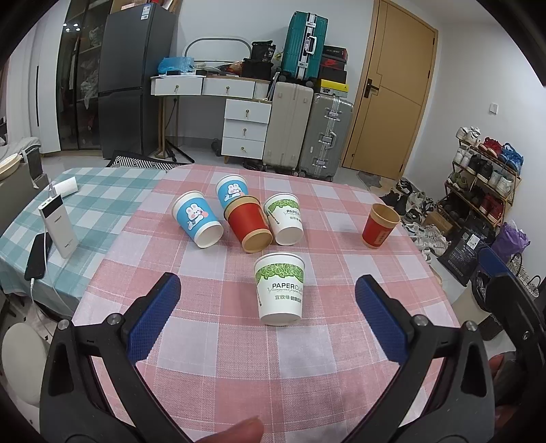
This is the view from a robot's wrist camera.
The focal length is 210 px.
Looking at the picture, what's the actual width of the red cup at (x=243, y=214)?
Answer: 6.1 cm
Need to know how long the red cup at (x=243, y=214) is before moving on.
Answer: 10.2 cm
